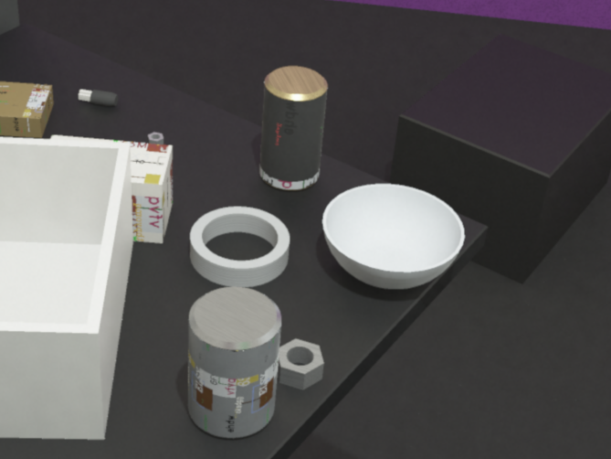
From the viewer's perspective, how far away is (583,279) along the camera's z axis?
8.292ft

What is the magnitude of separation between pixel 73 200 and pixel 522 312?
152.6 cm

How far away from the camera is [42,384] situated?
0.88m

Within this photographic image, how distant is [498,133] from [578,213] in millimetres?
399

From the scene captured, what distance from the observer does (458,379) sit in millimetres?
2245

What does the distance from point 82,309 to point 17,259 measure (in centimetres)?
9.9

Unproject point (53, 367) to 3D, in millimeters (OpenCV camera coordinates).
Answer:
(-196, 107, 871)

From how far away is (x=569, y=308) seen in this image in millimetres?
2444

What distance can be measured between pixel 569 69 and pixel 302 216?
1669mm

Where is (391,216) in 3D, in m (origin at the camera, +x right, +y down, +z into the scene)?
(0.089, -0.014, 1.157)

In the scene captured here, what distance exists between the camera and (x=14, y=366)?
2.851 feet

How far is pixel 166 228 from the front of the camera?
1.15 metres

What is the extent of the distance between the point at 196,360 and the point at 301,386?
126mm

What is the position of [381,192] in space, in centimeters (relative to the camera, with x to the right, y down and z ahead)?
(7.9, -3.8, 115.1)

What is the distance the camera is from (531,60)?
2.70 meters

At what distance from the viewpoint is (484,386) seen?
223.6cm

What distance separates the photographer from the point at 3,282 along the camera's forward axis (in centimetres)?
106.3

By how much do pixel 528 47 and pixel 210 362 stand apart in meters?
2.05
